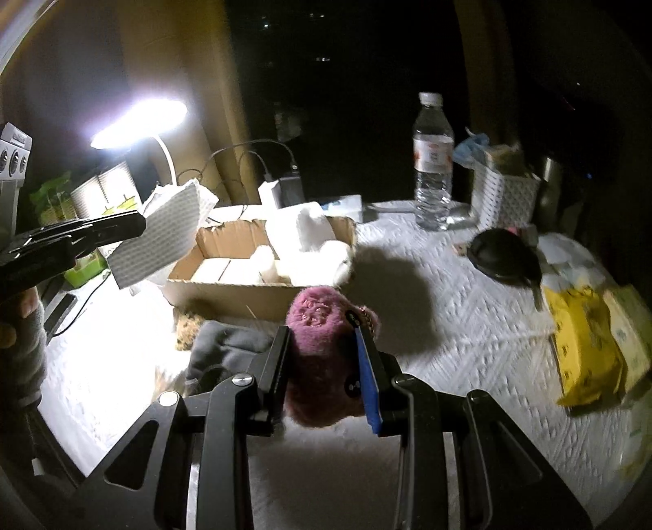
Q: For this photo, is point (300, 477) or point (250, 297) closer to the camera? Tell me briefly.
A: Point (300, 477) is the nearer one.
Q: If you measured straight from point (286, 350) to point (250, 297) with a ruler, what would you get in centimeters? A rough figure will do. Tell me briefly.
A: Straight line: 17 cm.
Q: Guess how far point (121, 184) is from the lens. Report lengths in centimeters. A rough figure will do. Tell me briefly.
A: About 36 cm.
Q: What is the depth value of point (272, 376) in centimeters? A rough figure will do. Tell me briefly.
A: Roughly 8 cm from the viewpoint.
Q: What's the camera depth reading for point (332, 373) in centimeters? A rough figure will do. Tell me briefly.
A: Around 10 cm.
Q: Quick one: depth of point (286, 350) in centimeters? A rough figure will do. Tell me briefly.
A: Roughly 10 cm.
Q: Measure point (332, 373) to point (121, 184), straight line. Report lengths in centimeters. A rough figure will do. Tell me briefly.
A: Just about 53 cm.
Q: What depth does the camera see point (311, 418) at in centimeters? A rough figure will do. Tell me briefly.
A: About 9 cm.
